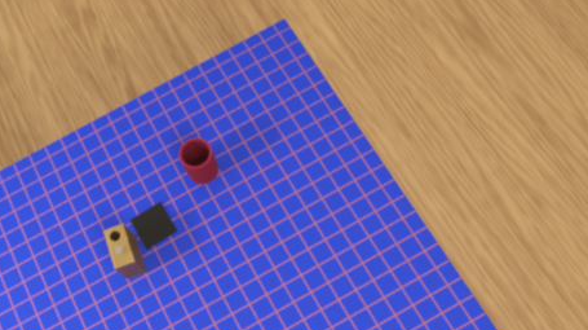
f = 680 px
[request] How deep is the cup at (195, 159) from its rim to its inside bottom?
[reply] 6 centimeters
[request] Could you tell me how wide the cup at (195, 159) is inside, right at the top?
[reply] 4 centimeters
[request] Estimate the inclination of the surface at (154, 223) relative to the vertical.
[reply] 90 deg
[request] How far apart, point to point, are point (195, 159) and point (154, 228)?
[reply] 13 centimeters
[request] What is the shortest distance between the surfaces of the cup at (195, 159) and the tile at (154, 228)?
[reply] 6 centimeters
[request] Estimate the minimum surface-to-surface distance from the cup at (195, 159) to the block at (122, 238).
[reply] 12 centimeters
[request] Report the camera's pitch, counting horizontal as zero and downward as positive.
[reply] 68 deg
